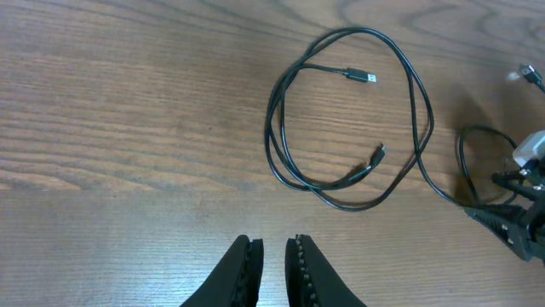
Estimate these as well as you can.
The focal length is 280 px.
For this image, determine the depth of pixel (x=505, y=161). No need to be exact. 41 centimetres
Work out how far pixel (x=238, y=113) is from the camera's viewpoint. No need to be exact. 33 centimetres
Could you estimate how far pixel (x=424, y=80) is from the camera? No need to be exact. 40 centimetres
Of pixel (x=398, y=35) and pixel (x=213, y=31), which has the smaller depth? pixel (x=213, y=31)
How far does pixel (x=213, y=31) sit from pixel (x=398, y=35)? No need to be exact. 26 centimetres
